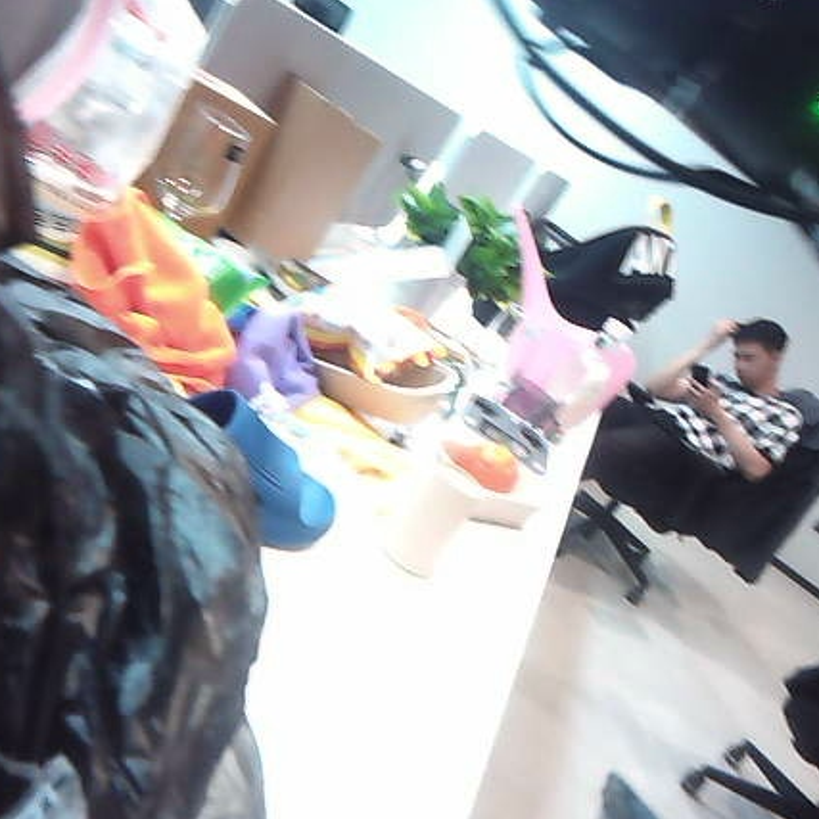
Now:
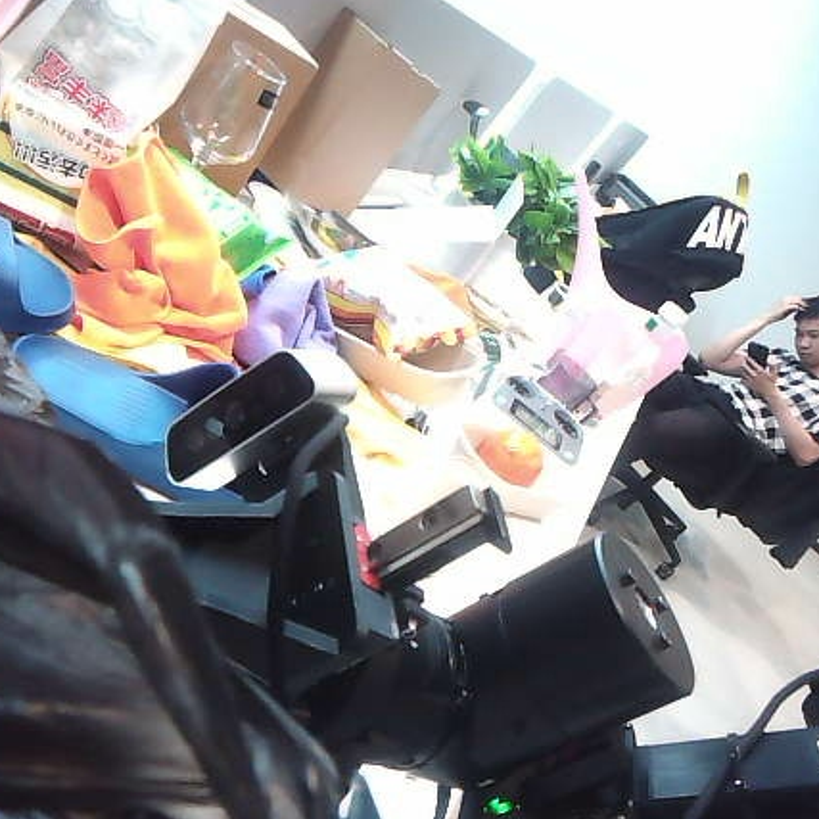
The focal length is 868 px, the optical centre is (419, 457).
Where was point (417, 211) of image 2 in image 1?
[370, 257]
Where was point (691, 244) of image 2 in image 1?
[625, 271]
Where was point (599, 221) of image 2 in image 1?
[539, 255]
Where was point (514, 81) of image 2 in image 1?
[443, 137]
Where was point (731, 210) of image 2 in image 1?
[658, 237]
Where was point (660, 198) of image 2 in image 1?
[586, 238]
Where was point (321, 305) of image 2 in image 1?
[299, 339]
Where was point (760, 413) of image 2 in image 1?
[706, 432]
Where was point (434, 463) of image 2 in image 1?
[419, 475]
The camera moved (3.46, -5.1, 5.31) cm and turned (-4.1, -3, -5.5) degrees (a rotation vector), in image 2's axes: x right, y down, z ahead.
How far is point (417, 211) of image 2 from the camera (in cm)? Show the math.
Same point in image 1: (370, 257)
Lens distortion: small
With the camera's turn undone = (370, 257) rotated by (4.1, 3, 5.5) degrees = (438, 189)
Parallax in y = 189 − 211 = -22 px
Pixels from centre = 189 − 457 = -268 px
Depth = (focal length × move down − pixels from centre × move ahead) / parallax = (868 × (-5.1) − (-268) × 5.31) / (-22) = (-4426.8 − (-1423.08)) / (-22) = -3003.72 / (-22) = 136.5 cm
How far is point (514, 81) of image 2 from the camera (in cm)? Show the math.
Same point in image 1: (443, 137)
Lens distortion: small
With the camera's turn undone = (443, 137) rotated by (4.1, 3, 5.5) degrees = (525, 69)
Parallax in y = 69 − 81 = -12 px
Pixels from centre = 69 − 457 = -388 px
Depth = (focal length × move down − pixels from centre × move ahead) / parallax = (868 × (-5.1) − (-388) × 5.31) / (-12) = (-4426.8 − (-2060.28)) / (-12) = -2366.52 / (-12) = 197.2 cm
